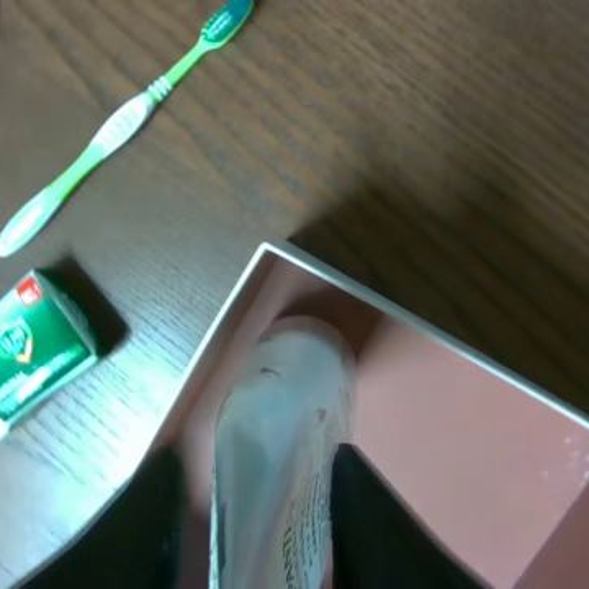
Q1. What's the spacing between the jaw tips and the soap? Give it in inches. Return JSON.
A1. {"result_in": 8.0}

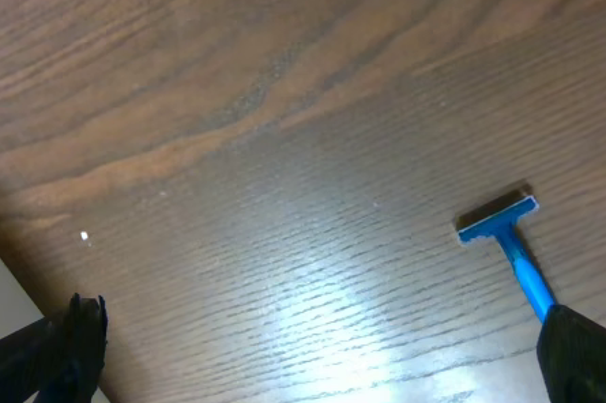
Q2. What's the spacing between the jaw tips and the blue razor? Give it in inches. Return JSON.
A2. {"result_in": 6.3}

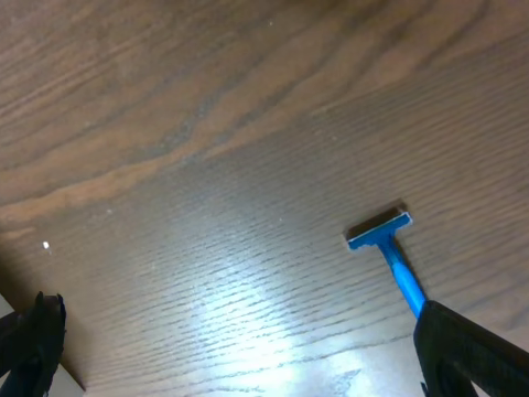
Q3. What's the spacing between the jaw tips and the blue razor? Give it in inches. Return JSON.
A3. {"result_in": 6.3}

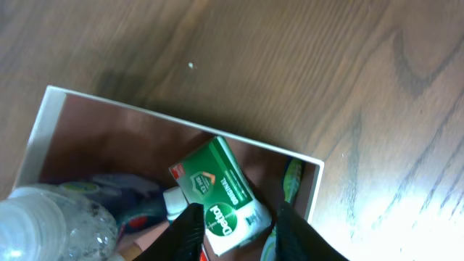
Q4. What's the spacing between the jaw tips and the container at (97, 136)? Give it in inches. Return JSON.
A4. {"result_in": 7.0}

